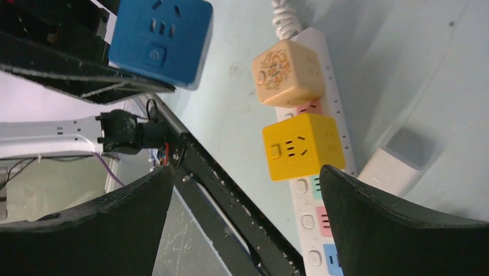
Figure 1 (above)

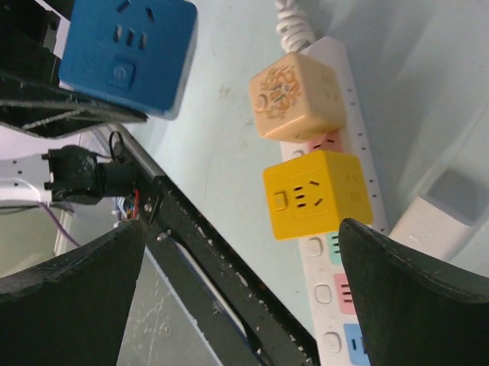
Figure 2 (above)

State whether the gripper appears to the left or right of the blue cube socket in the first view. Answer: Right
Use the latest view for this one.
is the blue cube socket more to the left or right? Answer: Left
